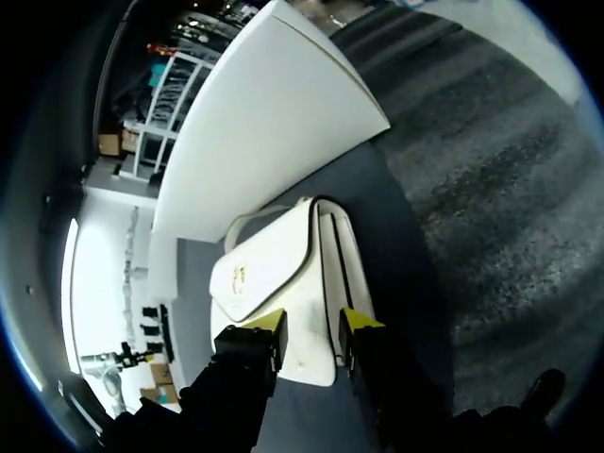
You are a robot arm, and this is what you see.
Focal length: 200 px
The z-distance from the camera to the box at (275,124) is 15.5 cm.
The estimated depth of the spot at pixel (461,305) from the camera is 10.3 cm.
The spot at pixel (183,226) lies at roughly 30.4 cm from the camera.
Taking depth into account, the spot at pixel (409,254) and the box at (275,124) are 15.4 cm apart.
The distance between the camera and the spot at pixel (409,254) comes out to 13.8 cm.
